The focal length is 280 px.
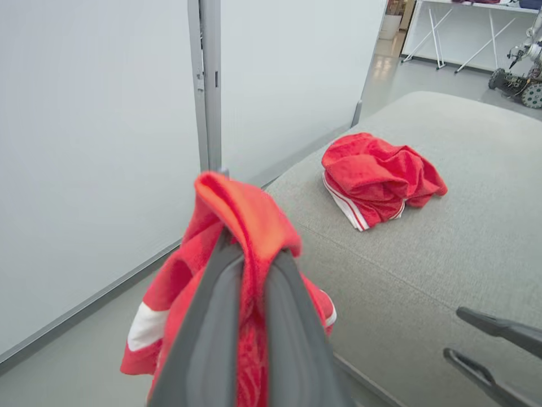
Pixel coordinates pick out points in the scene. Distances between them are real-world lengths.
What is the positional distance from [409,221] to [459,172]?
23.6 centimetres

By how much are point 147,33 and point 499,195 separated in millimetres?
722

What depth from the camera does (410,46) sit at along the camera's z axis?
370.7cm

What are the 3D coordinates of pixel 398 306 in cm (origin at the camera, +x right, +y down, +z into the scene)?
(18.3, 14.7, 41.5)

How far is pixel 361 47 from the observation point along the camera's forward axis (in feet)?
3.861

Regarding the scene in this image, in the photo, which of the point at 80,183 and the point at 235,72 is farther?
the point at 235,72

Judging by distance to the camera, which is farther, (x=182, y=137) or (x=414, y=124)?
(x=414, y=124)

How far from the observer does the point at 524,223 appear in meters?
0.498

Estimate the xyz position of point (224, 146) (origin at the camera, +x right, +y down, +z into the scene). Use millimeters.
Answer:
(-127, -160, 756)

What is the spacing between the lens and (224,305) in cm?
6.9

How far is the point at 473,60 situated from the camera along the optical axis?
339.2 centimetres

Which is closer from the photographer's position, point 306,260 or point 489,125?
point 306,260

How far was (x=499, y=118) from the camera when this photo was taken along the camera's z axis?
96.1 cm

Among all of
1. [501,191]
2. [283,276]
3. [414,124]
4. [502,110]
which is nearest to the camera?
[283,276]

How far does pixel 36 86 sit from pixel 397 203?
57.4cm

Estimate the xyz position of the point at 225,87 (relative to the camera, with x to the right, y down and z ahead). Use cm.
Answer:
(-11.1, -28.8, 66.3)

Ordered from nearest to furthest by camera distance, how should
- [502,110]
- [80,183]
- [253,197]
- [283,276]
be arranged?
[283,276] < [253,197] < [80,183] < [502,110]

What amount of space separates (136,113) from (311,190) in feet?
1.213

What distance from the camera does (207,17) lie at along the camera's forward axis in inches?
21.22

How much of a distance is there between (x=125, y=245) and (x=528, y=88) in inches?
133.47

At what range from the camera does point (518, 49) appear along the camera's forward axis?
106.65 inches

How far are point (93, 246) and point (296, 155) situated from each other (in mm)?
803

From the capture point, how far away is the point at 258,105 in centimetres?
79.5
